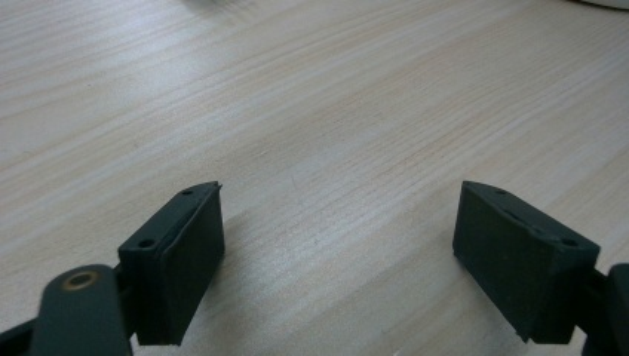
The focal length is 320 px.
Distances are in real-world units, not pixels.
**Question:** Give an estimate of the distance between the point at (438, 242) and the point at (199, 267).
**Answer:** roughly 7.5 cm

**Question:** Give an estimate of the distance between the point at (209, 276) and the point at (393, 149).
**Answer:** roughly 8.0 cm

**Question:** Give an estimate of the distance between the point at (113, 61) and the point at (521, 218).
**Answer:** roughly 16.9 cm

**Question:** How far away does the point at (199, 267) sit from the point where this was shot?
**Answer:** roughly 7.5 cm

